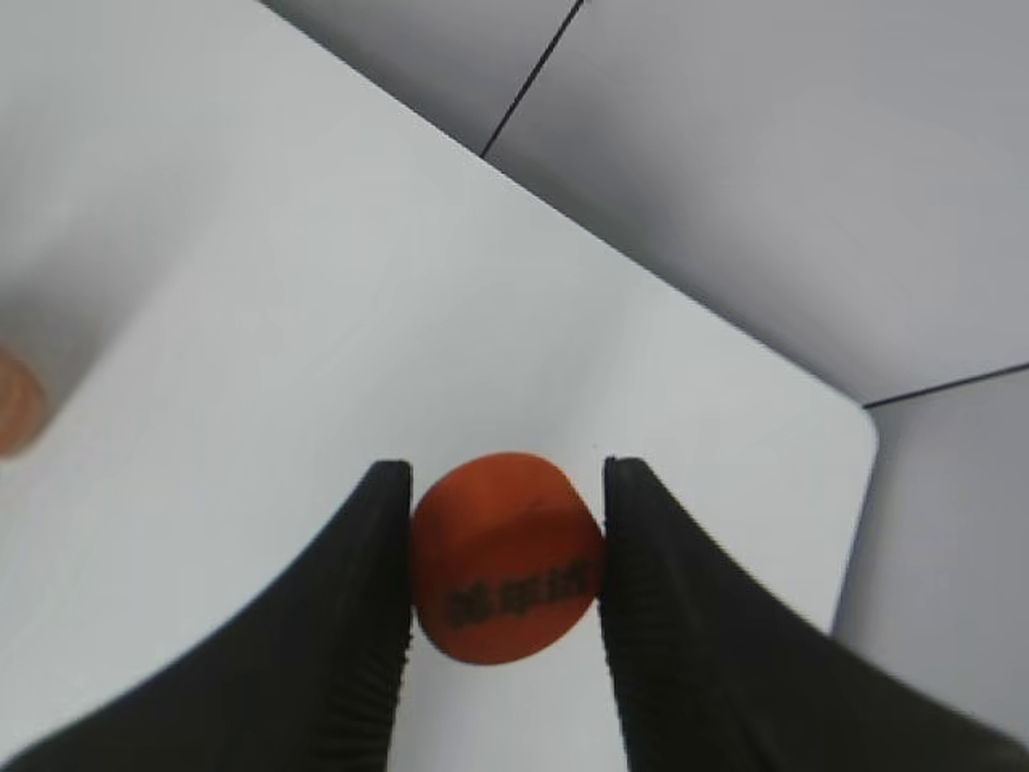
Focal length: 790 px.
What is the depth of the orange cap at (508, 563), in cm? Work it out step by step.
Physical size ≈ 3.0 cm
Endpoints: (508, 452), (508, 663)
Size in pixels = 663 − 452 = 211 px
Depth = focal length × physical size ÷ size in pixels = 790 × 3.0 ÷ 211 = 11.2 cm
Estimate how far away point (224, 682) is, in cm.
6.7
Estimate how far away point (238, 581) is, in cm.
45.1
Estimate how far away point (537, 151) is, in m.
0.722
